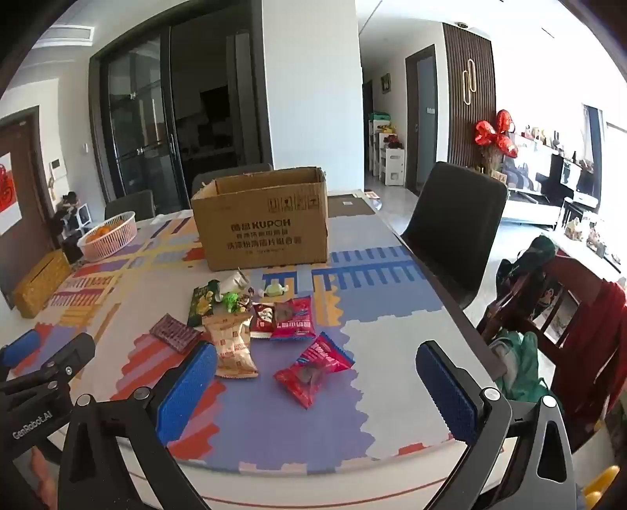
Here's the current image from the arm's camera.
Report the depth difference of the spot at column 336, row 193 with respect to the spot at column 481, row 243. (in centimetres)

21.6 centimetres more distance.

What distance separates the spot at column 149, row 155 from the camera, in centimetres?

Looks like 142.9 centimetres.

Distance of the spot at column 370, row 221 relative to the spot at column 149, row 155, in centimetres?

That's roughly 187.3 centimetres.

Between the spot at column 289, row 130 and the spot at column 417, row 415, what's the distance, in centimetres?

Best guess: 157.2 centimetres.

